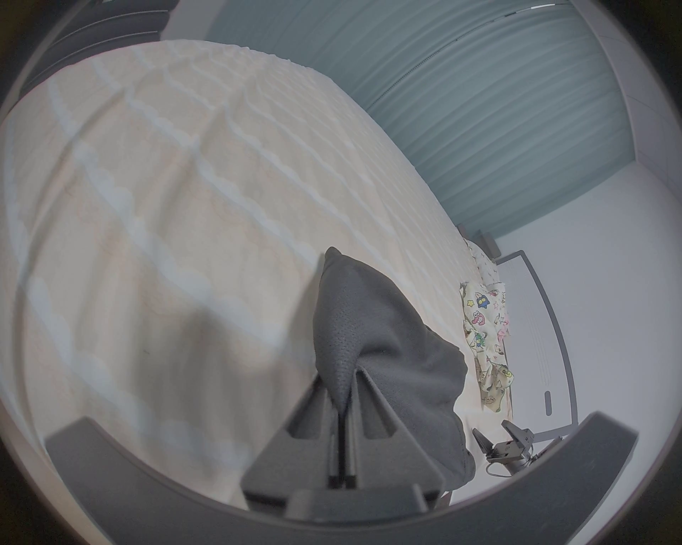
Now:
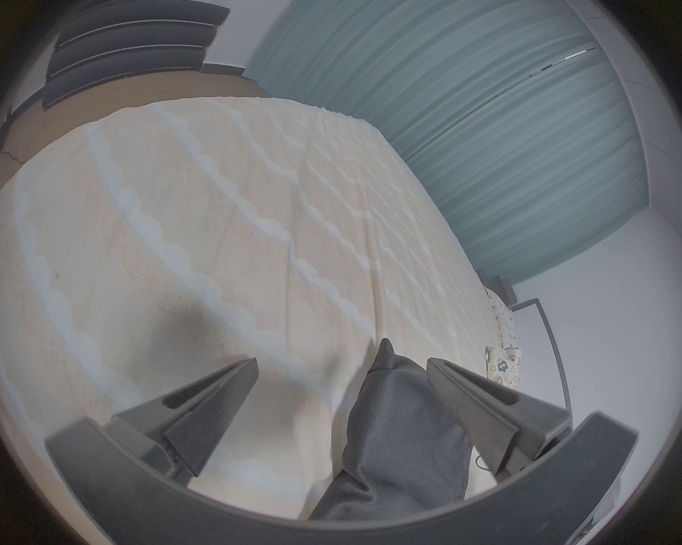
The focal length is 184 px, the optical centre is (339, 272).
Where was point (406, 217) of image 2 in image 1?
[327, 116]
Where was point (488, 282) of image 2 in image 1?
[469, 237]
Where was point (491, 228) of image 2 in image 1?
[466, 177]
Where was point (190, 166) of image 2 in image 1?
out of view
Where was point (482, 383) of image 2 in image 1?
on the gripper
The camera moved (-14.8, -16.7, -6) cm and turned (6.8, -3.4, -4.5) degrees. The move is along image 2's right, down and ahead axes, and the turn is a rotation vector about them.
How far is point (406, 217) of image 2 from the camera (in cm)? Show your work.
Same point in image 1: (327, 116)
Lens distortion: too large to triangulate
Estimated depth ≈ 43.2 cm
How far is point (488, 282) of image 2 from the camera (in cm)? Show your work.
Same point in image 1: (469, 237)
Lens distortion: too large to triangulate
Estimated depth ≈ 165.6 cm
